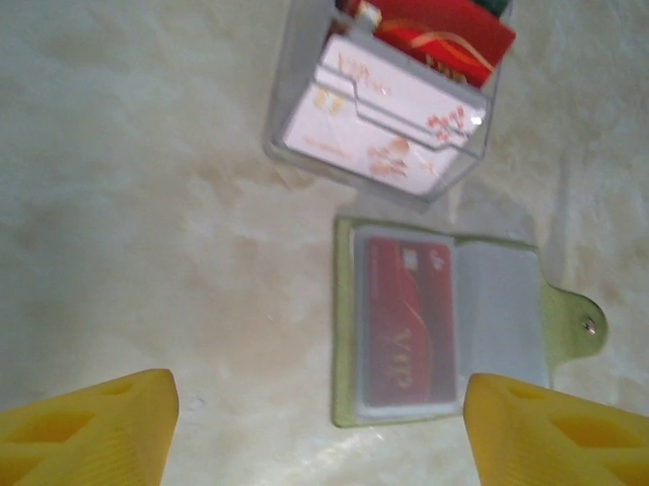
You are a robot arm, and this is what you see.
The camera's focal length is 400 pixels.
From where the picture was taken, point (x=139, y=307) is about 6 in away.
The estimated depth of point (x=553, y=327) from the camera is 10 in.
Depth comparison of point (x=643, y=387) and point (x=188, y=240): the farther is point (x=643, y=387).
Between point (x=90, y=350) and point (x=376, y=329), the object deeper in the scene is point (x=376, y=329).
